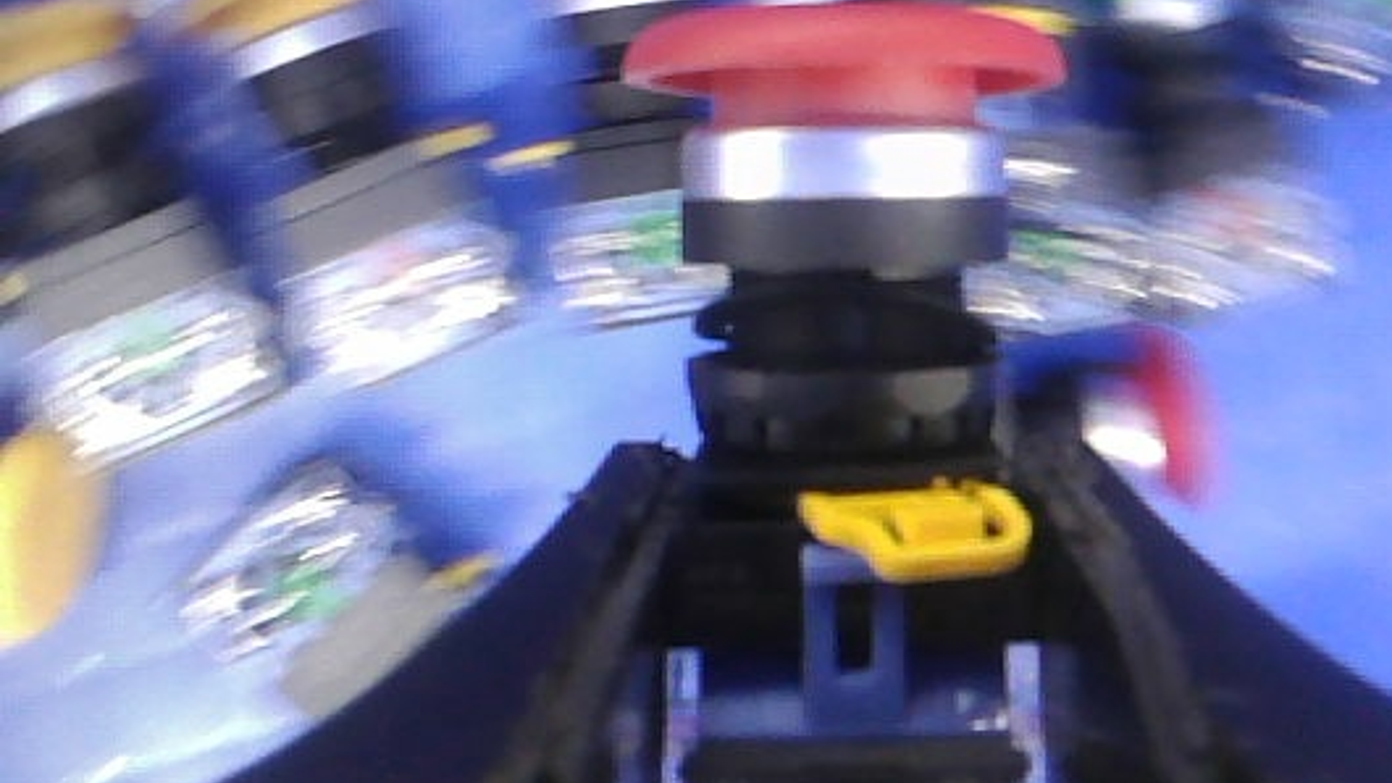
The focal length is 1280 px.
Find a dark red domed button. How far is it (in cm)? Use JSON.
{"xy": [854, 64], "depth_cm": 10.5}
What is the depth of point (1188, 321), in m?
0.265
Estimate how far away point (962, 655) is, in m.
0.106
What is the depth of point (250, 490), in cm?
26.3
